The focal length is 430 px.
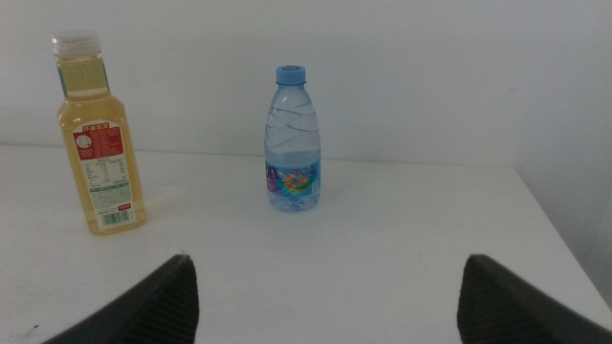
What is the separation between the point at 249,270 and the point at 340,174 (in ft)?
0.768

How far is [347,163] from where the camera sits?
635mm

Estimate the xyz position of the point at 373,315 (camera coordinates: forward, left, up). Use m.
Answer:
(0.361, -0.056, -0.120)

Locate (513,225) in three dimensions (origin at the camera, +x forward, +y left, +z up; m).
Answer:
(0.486, -0.231, -0.061)

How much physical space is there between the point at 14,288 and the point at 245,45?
1.267ft

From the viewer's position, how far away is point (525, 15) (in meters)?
0.530

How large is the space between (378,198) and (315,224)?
0.101 m

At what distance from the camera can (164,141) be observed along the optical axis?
2.234ft

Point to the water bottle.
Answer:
(294,143)

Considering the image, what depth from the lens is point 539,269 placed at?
1.358ft

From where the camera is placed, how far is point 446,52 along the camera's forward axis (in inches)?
22.03

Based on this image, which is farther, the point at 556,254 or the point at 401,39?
the point at 401,39

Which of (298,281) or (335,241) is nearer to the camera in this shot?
(298,281)

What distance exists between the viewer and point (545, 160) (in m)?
0.606

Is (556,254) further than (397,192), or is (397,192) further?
(397,192)

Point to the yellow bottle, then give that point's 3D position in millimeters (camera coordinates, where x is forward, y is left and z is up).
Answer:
[98,143], at (421, 201, 27)

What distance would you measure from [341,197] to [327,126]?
130 mm

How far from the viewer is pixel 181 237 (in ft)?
1.517

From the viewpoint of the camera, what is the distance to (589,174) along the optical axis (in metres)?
0.605
